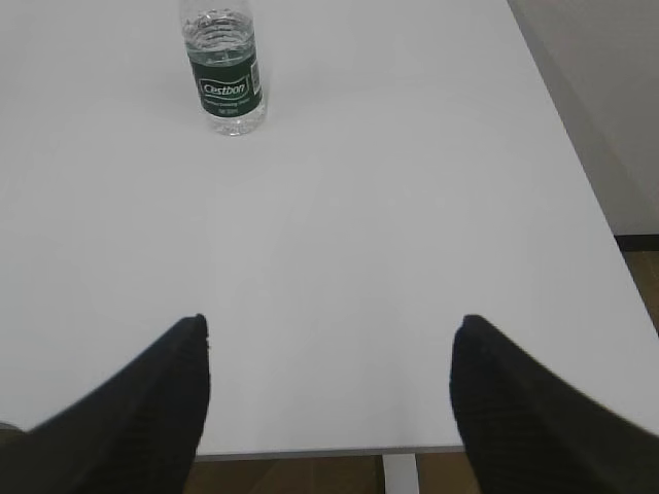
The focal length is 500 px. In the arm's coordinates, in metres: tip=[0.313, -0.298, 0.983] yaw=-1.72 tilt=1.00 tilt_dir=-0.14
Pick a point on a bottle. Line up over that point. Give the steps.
Bottle: pixel (224, 70)
Spot straight below the gripper: (326, 464)
Offset right in the picture ≈ -0.075 m
Offset up in the picture ≈ 0.279 m
Picture right, in the arm's axes = (cos(yaw), sin(yaw)) = (cos(-1.72), sin(-1.72)) = (-0.149, -0.989)
Picture up, in the arm's axes = (-sin(yaw), cos(yaw)) = (0.989, -0.149)
Move = offset right · picture right + offset up · picture up = -0.075 · (-0.149, -0.989) + 0.279 · (0.989, -0.149) = (0.287, 0.033) m
Target = tip + move = (0.313, -0.298) + (0.287, 0.033) = (0.600, -0.265) m
Length of the move = √(0.287² + 0.033²) = 0.289 m
Lined up before moving (within 0.02 m)? 0.289 ≥ 0.02, so no
